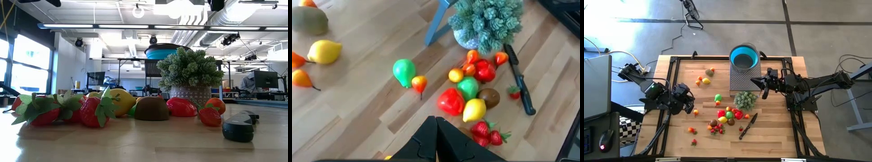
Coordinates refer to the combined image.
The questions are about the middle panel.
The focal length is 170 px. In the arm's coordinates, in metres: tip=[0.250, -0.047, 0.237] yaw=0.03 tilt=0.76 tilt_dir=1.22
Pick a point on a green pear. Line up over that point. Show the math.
Green pear: at (404, 72)
Spot straight below the gripper: (382, 146)
Gap right in the picture ~ 0.031 m
Gap up in the picture ~ 0.146 m
Picture right, in the arm's axes = (cos(yaw), sin(yaw)) = (cos(0.03), sin(0.03)) = (1.000, 0.030)
Picture up, in the arm's axes = (-sin(yaw), cos(yaw)) = (-0.030, 1.000)
Move = gap right * picture right + gap up * picture up = 0.031 * (1.000, 0.030) + 0.146 * (-0.030, 1.000) = (0.027, 0.147) m
Target = tip + move = (0.250, -0.047) + (0.027, 0.147) = (0.277, 0.100) m
Length of the move = sqrt(0.027**2 + 0.147**2) = 0.149 m
Lined up to begin with (within 0.02 m)? 0.149 >= 0.02, so no
